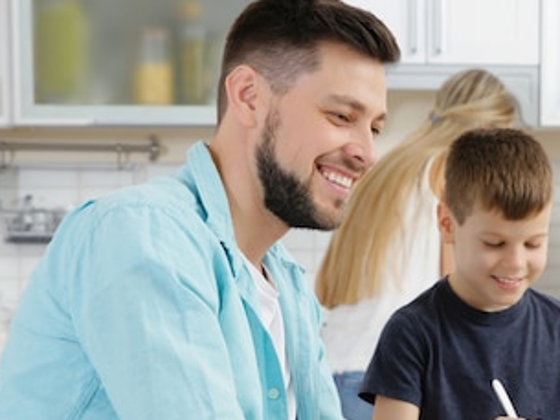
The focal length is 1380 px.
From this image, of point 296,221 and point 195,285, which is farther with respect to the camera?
point 296,221

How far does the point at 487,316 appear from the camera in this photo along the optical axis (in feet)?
7.54

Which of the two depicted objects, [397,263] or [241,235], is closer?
[241,235]

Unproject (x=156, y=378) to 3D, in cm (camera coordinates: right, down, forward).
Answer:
(-11, 16, 129)

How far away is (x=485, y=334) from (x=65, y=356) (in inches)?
40.9

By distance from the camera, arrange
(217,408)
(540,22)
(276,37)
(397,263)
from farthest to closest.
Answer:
(540,22), (397,263), (276,37), (217,408)

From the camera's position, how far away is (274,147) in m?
1.60

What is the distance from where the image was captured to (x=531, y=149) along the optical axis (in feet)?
7.45

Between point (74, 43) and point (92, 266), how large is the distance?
2.17 m

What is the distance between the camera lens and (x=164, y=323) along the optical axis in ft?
4.29

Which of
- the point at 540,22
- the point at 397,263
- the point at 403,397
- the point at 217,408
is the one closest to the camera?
the point at 217,408

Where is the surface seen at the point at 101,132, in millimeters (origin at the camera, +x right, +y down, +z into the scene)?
(-471, -203, 3734)

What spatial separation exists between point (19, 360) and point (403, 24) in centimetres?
225

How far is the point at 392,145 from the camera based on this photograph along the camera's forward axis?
3.89 metres

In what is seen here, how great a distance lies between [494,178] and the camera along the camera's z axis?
87.0 inches

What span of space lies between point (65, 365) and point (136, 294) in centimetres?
15

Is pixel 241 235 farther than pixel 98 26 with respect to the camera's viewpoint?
No

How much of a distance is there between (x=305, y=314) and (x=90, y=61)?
1.82 m

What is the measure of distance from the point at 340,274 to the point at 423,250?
199mm

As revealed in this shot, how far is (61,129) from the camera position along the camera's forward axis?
3.72m

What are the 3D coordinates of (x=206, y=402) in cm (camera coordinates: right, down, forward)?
(-7, 18, 129)

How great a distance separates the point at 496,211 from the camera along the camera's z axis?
2212mm

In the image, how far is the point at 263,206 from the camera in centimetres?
163
